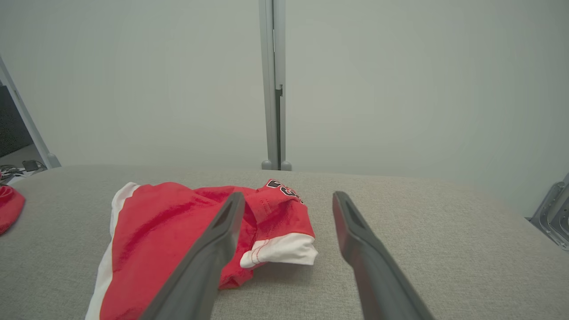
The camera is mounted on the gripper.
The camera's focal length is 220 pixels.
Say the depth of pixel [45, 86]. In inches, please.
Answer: I'd say 30.4 inches.
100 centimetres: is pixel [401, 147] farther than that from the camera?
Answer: No.
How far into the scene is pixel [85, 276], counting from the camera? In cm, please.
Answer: 24.2 centimetres or so.
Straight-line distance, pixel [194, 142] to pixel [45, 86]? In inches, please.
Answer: Looks like 23.2 inches.
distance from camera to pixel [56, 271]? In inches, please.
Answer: Maybe 9.7 inches.
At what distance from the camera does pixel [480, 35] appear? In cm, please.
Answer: Roughly 55.1 centimetres from the viewpoint.
